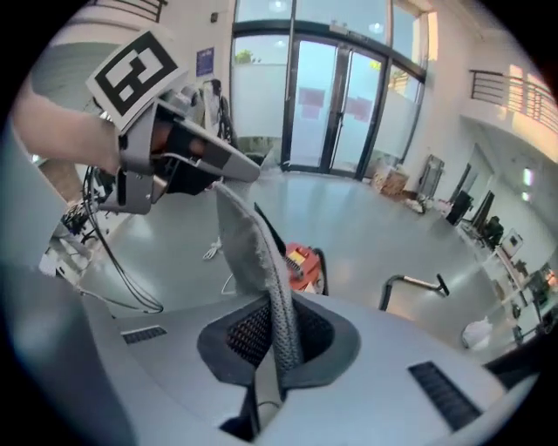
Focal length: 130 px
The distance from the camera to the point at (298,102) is 1.71m.
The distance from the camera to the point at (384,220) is 1.44m.
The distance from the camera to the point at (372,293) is 0.78m.
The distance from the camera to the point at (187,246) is 0.98m.
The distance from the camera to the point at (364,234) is 1.23m.
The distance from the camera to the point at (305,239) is 1.16m.
